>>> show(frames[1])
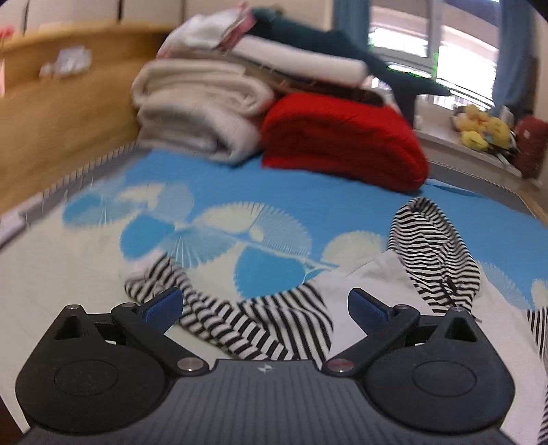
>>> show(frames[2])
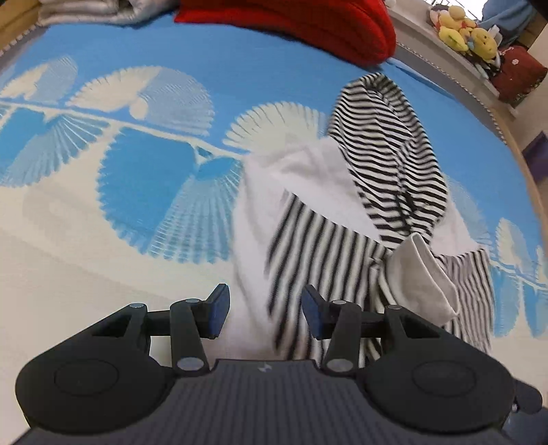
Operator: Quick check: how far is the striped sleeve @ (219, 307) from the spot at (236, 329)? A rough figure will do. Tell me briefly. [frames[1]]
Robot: About 51 mm.
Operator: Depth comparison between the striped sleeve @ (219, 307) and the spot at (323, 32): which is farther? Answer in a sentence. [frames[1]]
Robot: It's the spot at (323, 32).
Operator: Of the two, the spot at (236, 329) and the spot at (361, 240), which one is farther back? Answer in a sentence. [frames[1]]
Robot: I'd go with the spot at (361, 240).
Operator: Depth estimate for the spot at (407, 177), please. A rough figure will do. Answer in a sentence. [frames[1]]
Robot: The depth is 702 mm.
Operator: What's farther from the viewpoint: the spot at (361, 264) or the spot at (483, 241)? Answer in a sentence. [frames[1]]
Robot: The spot at (483, 241) is deeper.
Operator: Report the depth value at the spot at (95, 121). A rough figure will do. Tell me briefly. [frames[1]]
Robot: Roughly 754 mm.
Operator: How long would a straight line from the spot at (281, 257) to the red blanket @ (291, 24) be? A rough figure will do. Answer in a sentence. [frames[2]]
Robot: It's about 550 mm.
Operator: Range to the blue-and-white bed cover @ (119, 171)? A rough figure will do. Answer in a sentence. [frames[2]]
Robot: It's roughly 265 mm from the lens.
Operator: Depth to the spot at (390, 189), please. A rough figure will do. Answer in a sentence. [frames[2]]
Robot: It's about 336 mm away.
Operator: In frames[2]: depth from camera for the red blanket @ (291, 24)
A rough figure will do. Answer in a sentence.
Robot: The red blanket @ (291, 24) sits about 458 mm away.
